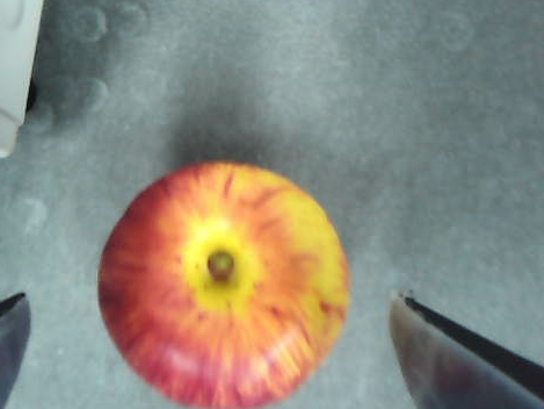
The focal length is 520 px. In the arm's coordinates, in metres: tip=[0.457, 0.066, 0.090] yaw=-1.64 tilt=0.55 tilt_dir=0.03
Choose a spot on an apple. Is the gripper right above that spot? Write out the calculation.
Apple: pixel (223, 281)
Spot straight below the gripper: (218, 307)
Error right in the image ~ 0.002 m
Error up in the image ~ 0.007 m
Image right, in the arm's axes = (cos(yaw), sin(yaw)) = (cos(-1.64), sin(-1.64)) = (-0.069, -0.998)
Image up, in the arm's axes = (-sin(yaw), cos(yaw)) = (0.998, -0.069)
Move = error right * image right + error up * image up = 0.002 * (-0.069, -0.998) + 0.007 * (0.998, -0.069) = (0.007, -0.002) m
New position = tip + move = (0.457, 0.066) + (0.007, -0.002) = (0.464, 0.064) m
Distance to move = sqrt(0.007**2 + (-0.002)**2) = 0.007 m
Lined up (within 0.02 m)? 0.007 < 0.02, so yes
